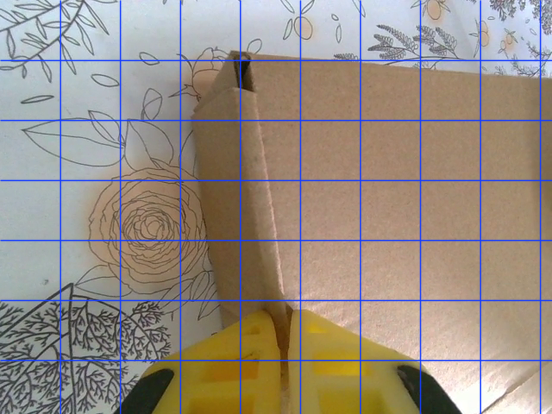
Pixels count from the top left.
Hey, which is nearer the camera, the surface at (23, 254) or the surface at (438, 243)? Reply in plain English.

Closer: the surface at (23, 254)

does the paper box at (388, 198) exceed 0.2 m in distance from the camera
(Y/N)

N.

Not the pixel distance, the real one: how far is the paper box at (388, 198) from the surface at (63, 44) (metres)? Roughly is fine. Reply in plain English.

My estimate is 0.11 m.

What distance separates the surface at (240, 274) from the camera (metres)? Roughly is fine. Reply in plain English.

Depth: 0.11 m.

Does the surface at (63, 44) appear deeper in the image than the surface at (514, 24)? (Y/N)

N.

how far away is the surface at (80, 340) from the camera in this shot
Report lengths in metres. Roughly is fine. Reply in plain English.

Its depth is about 0.10 m.

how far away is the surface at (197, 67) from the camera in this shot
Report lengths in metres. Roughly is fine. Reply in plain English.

Somewhere near 0.12 m.

